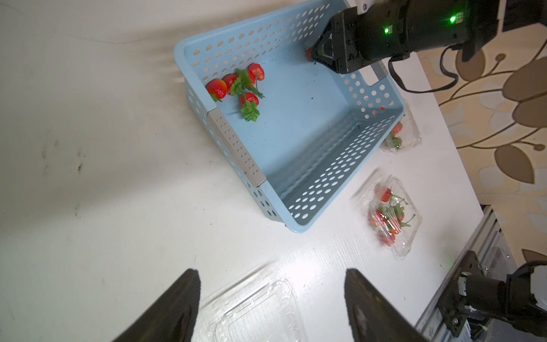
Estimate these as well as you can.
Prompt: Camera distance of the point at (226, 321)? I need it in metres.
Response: 0.221 metres

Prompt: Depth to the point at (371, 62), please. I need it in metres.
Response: 0.268 metres

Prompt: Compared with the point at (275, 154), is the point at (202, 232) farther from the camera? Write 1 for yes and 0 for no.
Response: 0

